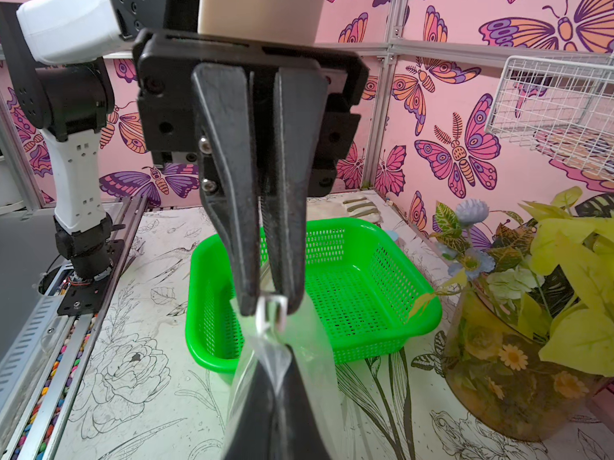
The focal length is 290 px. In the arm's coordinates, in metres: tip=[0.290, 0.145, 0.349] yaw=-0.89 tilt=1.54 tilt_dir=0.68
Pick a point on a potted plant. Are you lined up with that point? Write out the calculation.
Potted plant: at (562, 336)
Spot straight below the gripper: (277, 363)
Offset right in the image ≈ 0.229 m
Offset up in the image ≈ 0.097 m
Image right, in the arm's axes = (cos(yaw), sin(yaw)) = (cos(-0.89), sin(-0.89)) = (0.629, -0.777)
Image up, in the arm's axes = (-sin(yaw), cos(yaw)) = (0.777, 0.629)
Move = offset right × image right + offset up × image up = 0.229 × (0.629, -0.777) + 0.097 × (0.777, 0.629) = (0.219, -0.117) m
New position = tip + move = (0.290, 0.145) + (0.219, -0.117) = (0.509, 0.028) m
Length of the move = √(0.219² + (-0.117)²) = 0.248 m
Lined up (within 0.02 m)? 0.248 ≥ 0.02, so no
